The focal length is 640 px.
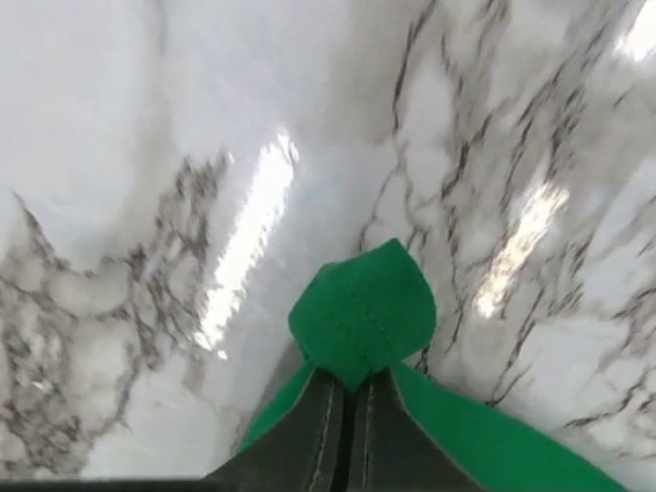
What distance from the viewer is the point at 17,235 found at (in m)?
0.186

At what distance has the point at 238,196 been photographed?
0.177 metres

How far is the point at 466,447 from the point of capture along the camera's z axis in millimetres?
184

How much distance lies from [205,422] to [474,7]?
14.4 cm

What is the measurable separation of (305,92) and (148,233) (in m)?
0.059

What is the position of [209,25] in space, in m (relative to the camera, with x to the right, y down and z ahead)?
(-0.029, -0.054, 0.163)

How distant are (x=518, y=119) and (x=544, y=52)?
0.017 meters

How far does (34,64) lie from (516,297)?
0.142 meters

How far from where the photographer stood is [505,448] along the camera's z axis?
0.188 meters

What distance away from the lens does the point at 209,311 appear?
190 mm

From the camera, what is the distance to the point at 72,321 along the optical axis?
19.4cm

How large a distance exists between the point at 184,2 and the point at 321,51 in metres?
0.035

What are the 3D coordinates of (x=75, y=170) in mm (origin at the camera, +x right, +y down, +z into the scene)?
(-67, -20, 178)

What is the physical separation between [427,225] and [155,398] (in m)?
0.100

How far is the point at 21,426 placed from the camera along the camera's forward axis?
0.683ft

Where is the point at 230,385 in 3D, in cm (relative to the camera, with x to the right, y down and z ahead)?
(-3.0, 4.3, 19.7)

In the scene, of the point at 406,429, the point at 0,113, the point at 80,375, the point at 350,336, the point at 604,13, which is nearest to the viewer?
the point at 406,429

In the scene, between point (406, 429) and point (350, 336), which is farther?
point (350, 336)

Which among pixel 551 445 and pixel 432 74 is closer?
pixel 432 74

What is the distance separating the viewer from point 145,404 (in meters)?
0.202

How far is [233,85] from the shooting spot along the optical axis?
16.8 cm

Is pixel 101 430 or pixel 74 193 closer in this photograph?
pixel 74 193

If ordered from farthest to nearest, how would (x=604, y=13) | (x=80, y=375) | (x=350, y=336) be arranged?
(x=80, y=375), (x=604, y=13), (x=350, y=336)
